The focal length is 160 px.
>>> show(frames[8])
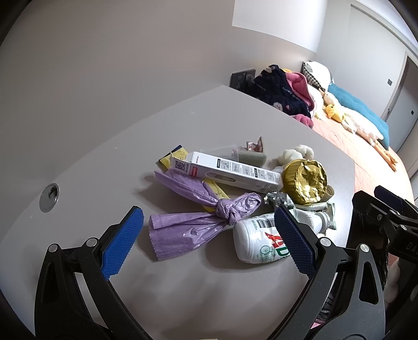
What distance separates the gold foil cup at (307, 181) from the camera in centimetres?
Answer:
20.7
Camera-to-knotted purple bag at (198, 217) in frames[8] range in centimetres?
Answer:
18.0
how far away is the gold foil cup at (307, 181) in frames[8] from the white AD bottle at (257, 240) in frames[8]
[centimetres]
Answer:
12.1
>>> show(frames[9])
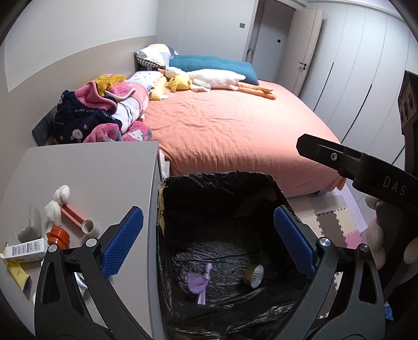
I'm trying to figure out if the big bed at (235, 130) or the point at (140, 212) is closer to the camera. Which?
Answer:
point at (140, 212)
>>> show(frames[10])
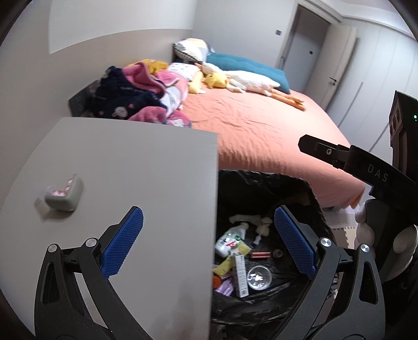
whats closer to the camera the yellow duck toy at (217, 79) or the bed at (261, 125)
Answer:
bed
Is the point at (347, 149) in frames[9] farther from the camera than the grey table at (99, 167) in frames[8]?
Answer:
No
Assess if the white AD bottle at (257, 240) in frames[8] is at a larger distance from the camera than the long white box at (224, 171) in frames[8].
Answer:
No
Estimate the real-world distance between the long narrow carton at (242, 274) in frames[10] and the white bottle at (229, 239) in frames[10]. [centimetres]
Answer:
12.3
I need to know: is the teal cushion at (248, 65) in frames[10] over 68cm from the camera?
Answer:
Yes
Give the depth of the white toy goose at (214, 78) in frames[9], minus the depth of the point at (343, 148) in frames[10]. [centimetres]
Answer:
122.3
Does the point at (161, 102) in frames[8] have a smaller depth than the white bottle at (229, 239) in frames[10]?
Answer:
Yes
